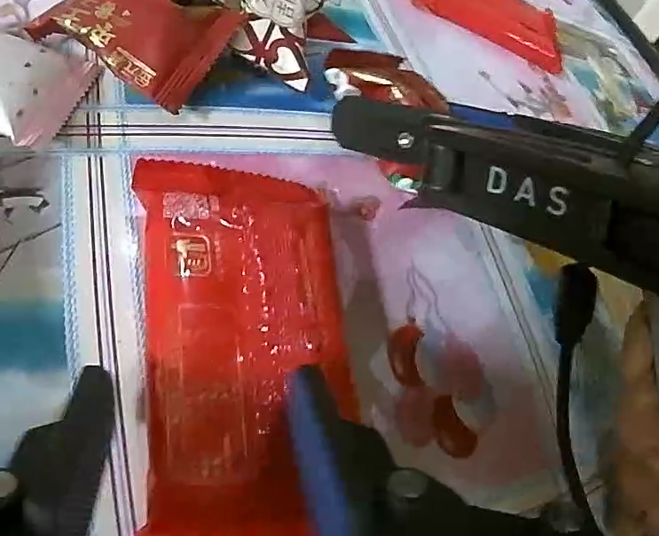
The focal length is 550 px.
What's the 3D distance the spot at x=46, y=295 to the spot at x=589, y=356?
7.8 inches.
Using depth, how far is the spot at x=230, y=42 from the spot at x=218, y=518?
6.3 inches.
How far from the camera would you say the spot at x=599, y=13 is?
17.4 inches.
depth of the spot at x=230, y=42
7.4 inches.
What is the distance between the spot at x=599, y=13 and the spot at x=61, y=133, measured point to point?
19.5 inches.
